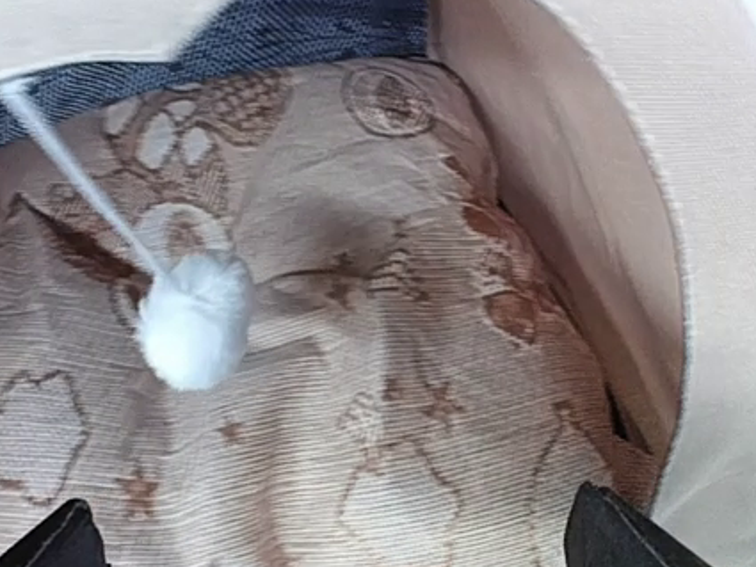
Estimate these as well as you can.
[request] So, is the white pompom @ (194, 317) currently left of my fingers? Write 1 for yes and 0 for no.
[reply] 1
[request] Determine whether the gripper fingers lie to the left or right of the patterned cushion @ (376, 480) in image coordinates.
[reply] Left.
[request] Tell me whether the white pompom @ (194, 317) needs to go down or up in the image to reach the patterned cushion @ (376, 480).
[reply] Down.
